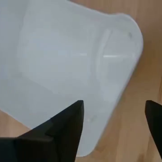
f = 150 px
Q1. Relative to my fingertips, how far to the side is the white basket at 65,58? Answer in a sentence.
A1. To be in line with the white basket at 65,58, the fingertips should slide 7.0 centimeters left.

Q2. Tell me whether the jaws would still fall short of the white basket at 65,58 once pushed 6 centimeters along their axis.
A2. yes

